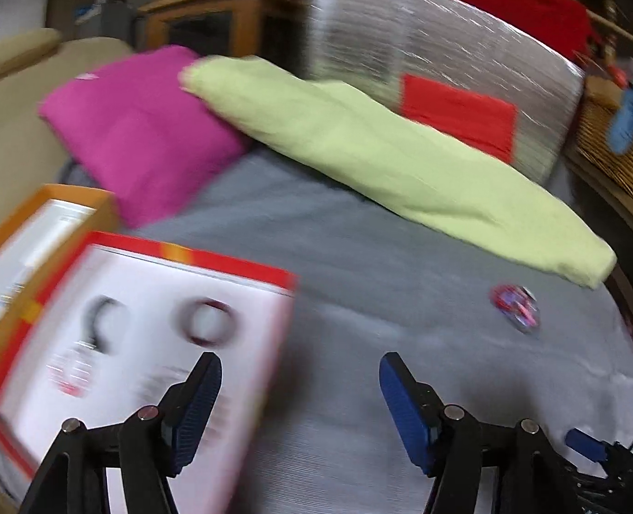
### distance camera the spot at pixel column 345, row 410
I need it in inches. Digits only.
7.6

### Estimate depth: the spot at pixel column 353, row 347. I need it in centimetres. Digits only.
23.9

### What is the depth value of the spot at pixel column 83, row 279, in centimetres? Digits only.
24.0

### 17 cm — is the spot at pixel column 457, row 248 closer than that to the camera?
no

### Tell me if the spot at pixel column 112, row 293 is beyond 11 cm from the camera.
yes

